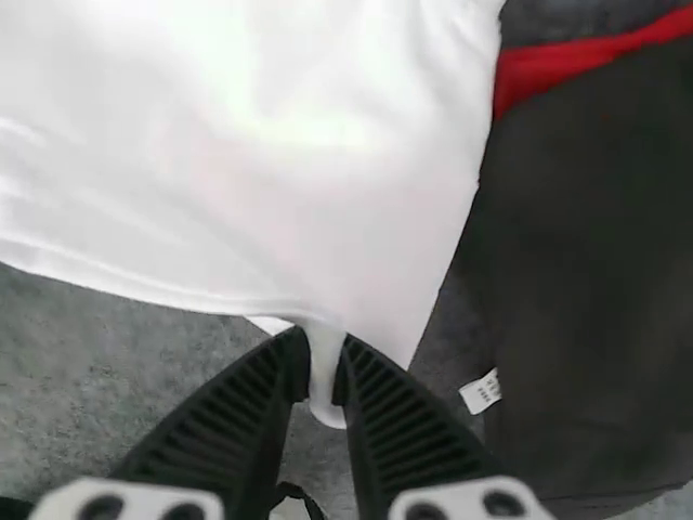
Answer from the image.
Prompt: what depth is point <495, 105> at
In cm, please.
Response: 16.3

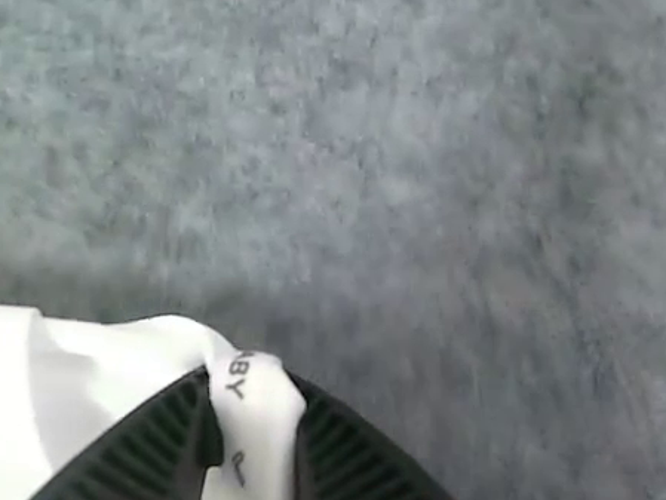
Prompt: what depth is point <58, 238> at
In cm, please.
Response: 13.6

